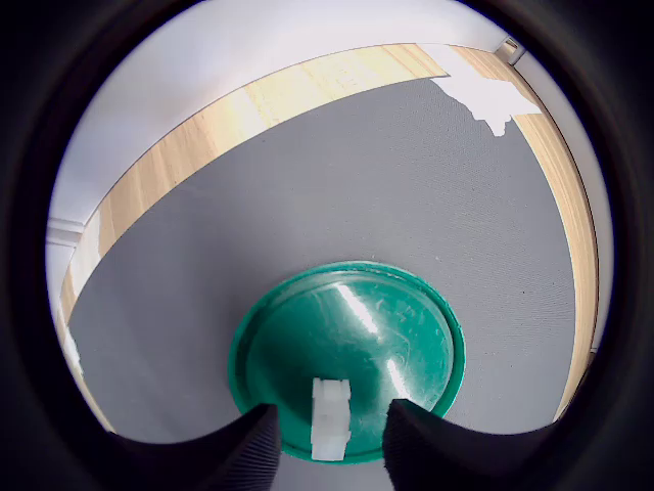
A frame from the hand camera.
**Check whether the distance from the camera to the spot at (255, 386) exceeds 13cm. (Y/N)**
N

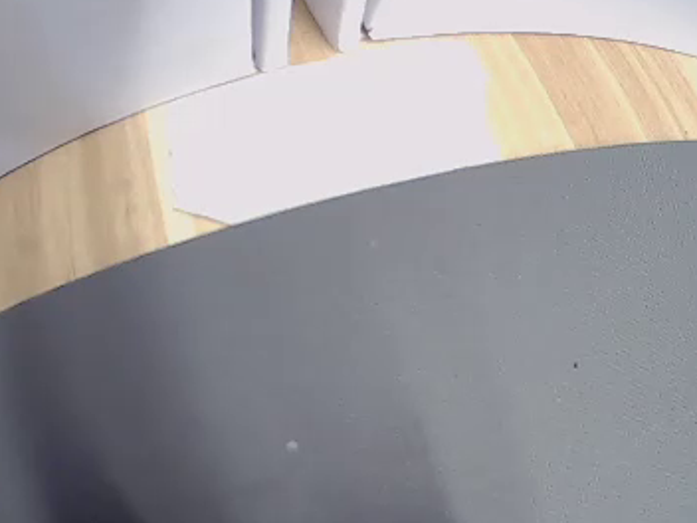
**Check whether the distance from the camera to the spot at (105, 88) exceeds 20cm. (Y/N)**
N

